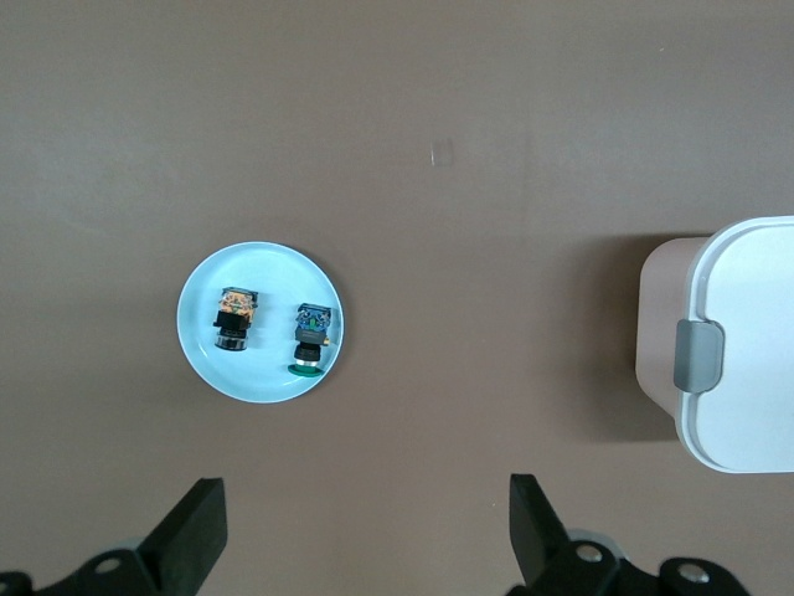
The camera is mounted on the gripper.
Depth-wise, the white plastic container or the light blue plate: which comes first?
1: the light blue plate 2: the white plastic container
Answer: 2
